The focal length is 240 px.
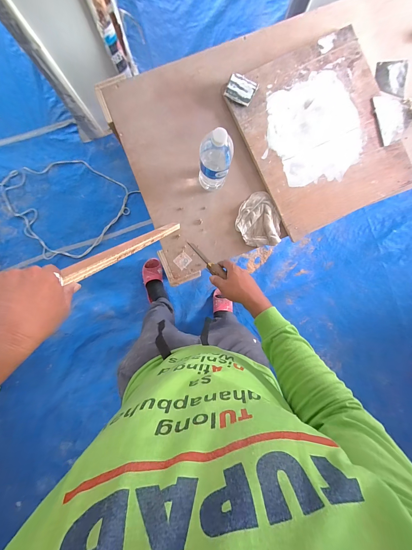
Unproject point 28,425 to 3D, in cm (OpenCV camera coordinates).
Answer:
(-104.7, 88.8, 142.3)

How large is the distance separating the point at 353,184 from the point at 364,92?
272 millimetres

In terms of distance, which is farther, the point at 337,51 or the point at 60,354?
the point at 60,354

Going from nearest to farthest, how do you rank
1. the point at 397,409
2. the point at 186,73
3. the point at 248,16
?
the point at 186,73, the point at 248,16, the point at 397,409

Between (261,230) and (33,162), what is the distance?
144.8cm

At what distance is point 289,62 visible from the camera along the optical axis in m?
0.712

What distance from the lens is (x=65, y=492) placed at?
0.199m

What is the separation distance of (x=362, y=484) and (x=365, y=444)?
0.116m

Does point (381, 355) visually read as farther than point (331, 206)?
Yes

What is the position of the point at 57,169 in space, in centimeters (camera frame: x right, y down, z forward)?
(-84.6, -60.2, 137.7)

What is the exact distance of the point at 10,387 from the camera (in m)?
1.378

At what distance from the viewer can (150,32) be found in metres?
1.373

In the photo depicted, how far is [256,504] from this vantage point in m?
0.175

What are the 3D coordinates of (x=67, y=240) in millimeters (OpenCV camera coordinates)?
(-825, -206, 1438)

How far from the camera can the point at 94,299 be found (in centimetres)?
141.6

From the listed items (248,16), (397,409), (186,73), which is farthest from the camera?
(397,409)

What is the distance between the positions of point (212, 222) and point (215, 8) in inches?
58.79

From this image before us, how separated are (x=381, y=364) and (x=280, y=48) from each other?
1.700 metres

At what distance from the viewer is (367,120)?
2.373ft

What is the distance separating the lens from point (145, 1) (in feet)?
4.481

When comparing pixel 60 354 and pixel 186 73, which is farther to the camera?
pixel 60 354

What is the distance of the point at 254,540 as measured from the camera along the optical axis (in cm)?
15.8

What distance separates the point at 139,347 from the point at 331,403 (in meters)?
0.525
